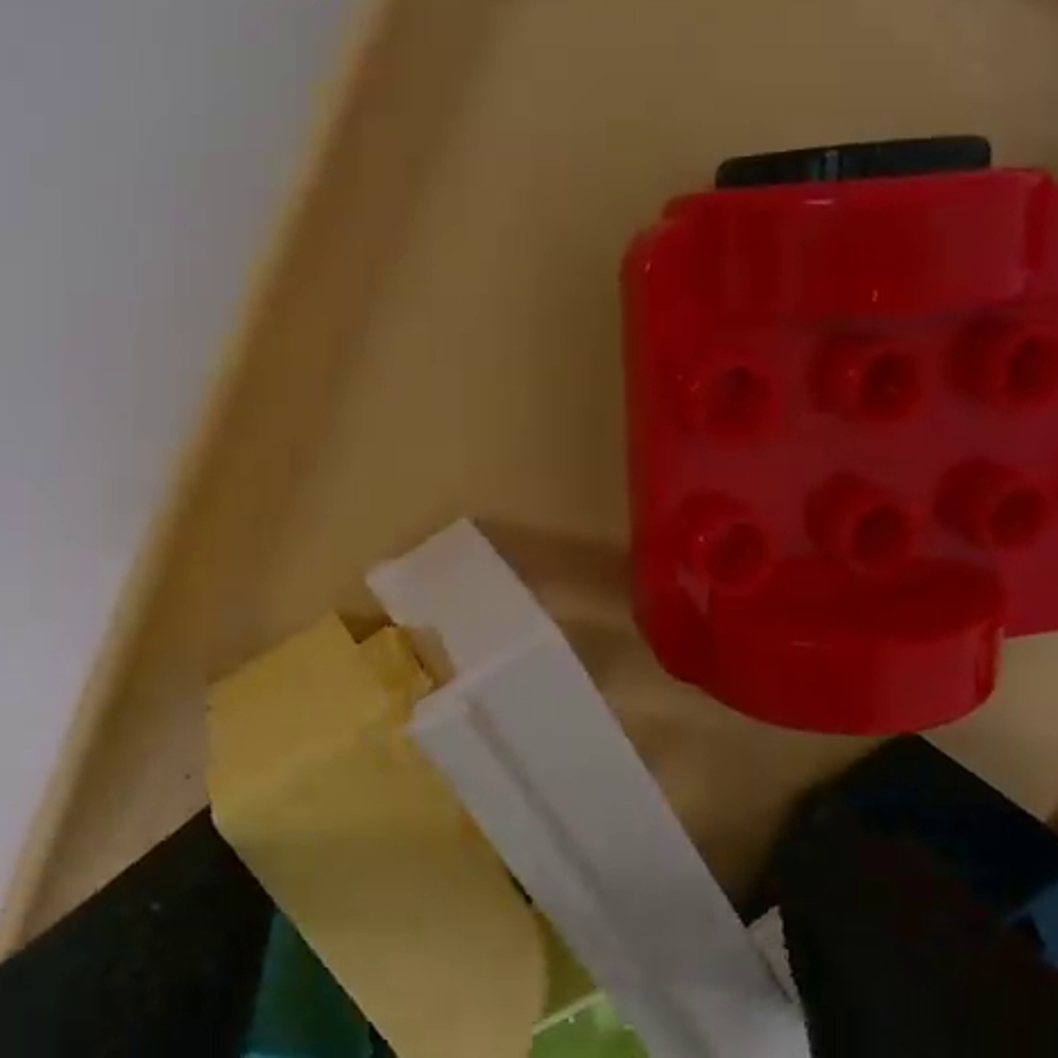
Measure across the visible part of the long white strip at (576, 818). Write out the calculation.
Actual span ≈ 1.5 cm
Endpoints: (507, 862), (646, 775)
Span in the image = √((646 - 507)² + (862 - 775)²) = 164 px
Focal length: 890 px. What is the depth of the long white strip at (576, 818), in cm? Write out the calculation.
Depth = focal length · actual span / span in the image = 890 · 1.5 / 164 = 8.1 cm
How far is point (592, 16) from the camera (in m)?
0.10
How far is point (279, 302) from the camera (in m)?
0.10
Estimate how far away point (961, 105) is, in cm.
10.5
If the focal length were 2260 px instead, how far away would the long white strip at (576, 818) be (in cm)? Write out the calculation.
Depth = focal length · actual span / span in the image = 2260 · 1.5 / 164 = 20.7 cm
